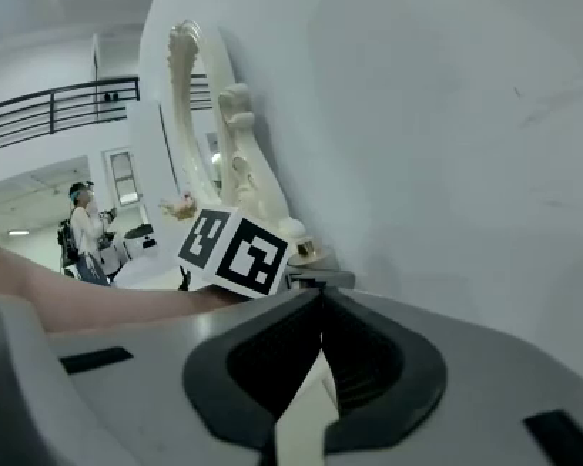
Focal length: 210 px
camera distance difference the point at column 308, row 195 vs the point at column 238, row 272 (inches): 8.3
measured depth of the point at column 331, row 138 (inches): 11.7
viewer distance to the point at column 146, row 200 (inches): 53.2
